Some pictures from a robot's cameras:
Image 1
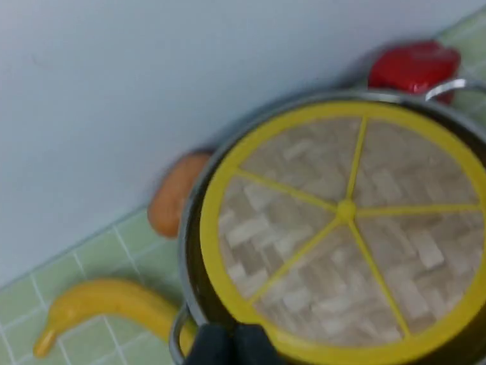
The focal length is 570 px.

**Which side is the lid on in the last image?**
right

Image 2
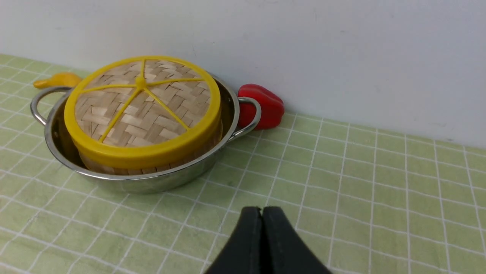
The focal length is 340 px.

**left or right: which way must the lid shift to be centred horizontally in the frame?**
right

